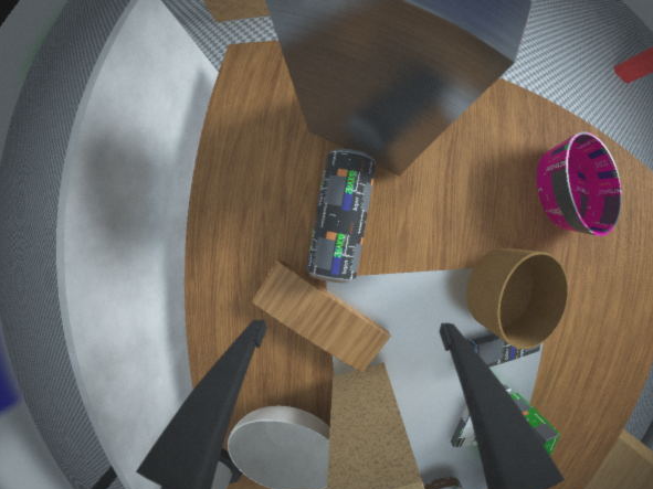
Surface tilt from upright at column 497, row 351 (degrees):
90 degrees
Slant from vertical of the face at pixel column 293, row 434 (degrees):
90 degrees
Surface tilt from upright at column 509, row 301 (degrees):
90 degrees
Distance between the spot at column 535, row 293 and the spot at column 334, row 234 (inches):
11 inches
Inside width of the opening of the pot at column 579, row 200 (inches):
5 inches
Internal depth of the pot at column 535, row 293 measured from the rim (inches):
3 inches
